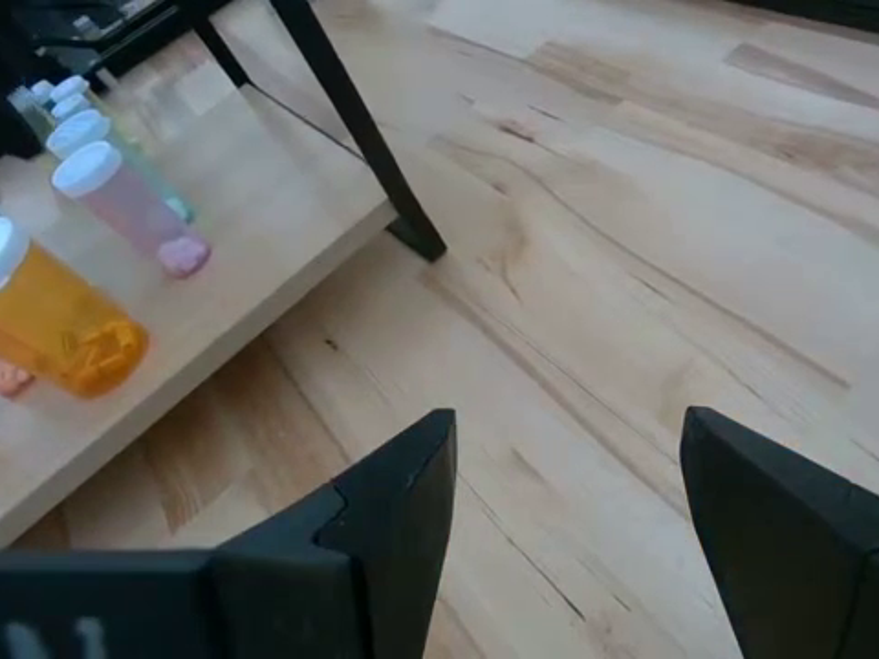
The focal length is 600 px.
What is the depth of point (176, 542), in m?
0.248
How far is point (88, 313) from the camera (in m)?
0.233
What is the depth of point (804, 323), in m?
0.219
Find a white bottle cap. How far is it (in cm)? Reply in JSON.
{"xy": [92, 165], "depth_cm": 23.7}
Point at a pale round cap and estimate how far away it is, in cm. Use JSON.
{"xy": [83, 129], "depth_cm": 26.0}
